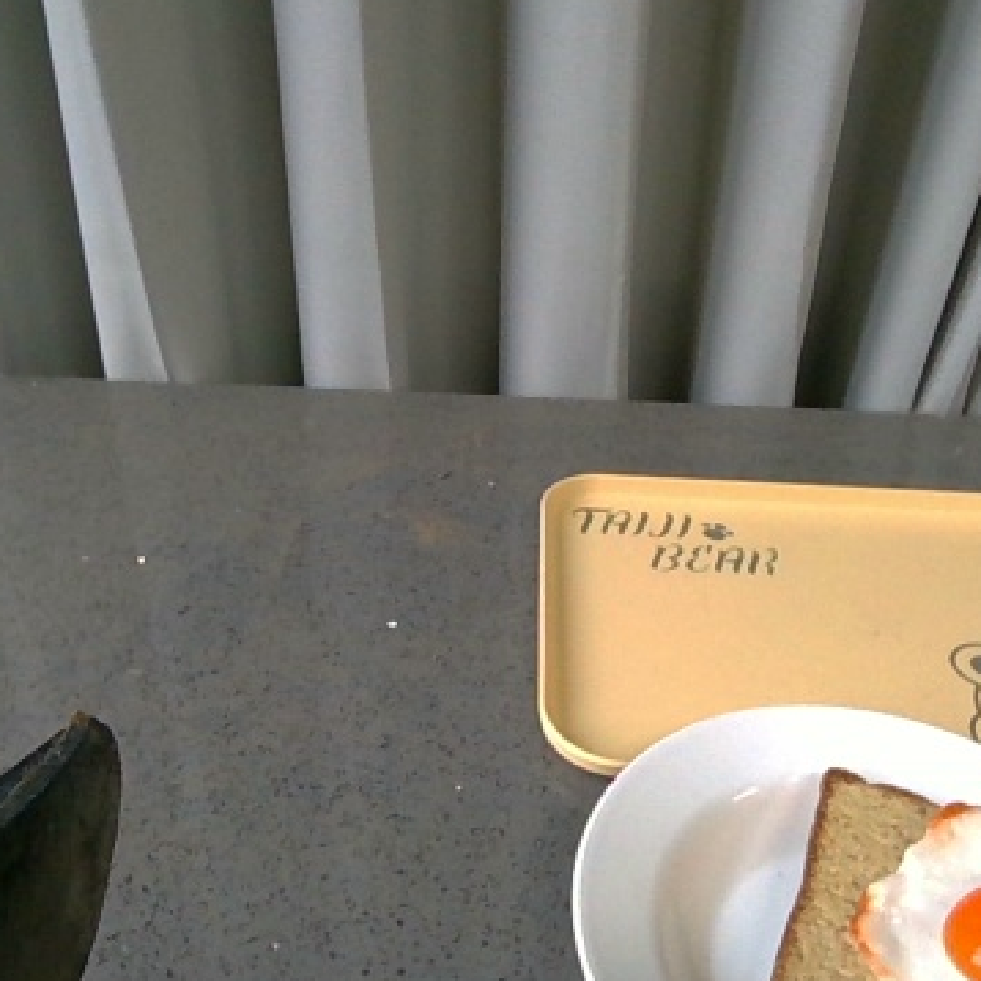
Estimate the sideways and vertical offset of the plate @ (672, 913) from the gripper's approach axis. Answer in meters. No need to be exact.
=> right by 0.07; down by 0.22
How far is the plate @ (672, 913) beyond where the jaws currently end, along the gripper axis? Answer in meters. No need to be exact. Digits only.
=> 0.17
